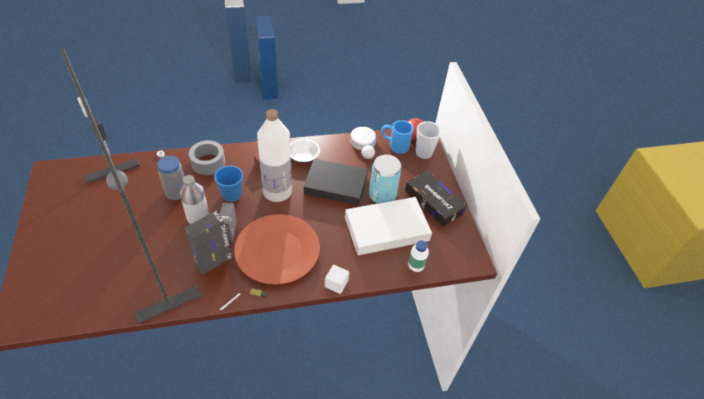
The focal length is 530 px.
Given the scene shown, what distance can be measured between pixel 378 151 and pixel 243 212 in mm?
495

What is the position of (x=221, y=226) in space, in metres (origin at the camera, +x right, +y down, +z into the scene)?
(-0.331, 0.068, 1.333)

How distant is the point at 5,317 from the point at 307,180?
85.6 centimetres

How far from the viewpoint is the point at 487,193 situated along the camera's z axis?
59.49 inches

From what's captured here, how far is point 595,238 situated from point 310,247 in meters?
1.835

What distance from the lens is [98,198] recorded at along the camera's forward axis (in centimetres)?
155.8

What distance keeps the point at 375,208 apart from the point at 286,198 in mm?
274

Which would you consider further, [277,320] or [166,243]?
[277,320]

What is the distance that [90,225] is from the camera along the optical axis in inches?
58.76

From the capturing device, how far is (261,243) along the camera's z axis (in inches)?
58.42

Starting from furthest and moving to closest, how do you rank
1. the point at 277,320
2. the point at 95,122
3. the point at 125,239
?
1. the point at 277,320
2. the point at 125,239
3. the point at 95,122

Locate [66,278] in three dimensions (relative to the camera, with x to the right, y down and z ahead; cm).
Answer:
(-75.0, 20.6, 138.1)

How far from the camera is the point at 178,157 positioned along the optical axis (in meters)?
1.684

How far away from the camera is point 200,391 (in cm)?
208.0

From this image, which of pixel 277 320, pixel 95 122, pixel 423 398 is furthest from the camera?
pixel 277 320

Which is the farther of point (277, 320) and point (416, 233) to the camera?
point (277, 320)

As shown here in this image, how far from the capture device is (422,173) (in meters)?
1.650

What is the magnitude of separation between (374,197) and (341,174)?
0.425 ft

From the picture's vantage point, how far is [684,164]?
2413 millimetres

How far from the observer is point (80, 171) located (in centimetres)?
162.0

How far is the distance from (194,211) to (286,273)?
1.010 feet

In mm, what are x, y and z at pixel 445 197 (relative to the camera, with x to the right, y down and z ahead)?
(282, -6, 1591)

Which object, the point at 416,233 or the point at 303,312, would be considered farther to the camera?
the point at 303,312
